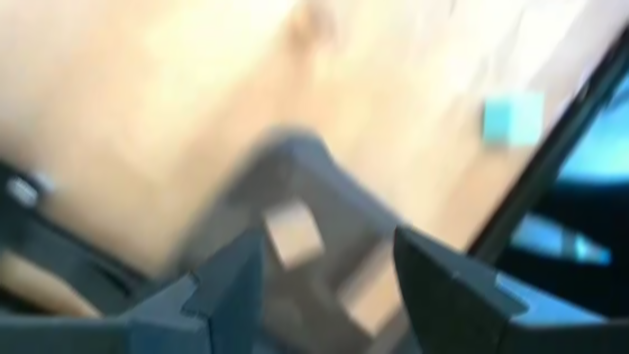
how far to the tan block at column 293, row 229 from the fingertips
0.168 m.
